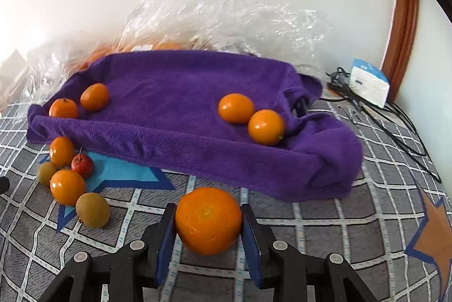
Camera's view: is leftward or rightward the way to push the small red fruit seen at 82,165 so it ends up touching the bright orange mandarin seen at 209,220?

rightward

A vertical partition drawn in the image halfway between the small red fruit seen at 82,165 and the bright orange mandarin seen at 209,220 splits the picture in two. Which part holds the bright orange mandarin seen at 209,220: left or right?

right

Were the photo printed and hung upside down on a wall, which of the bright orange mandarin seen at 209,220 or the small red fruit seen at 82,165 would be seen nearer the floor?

the small red fruit

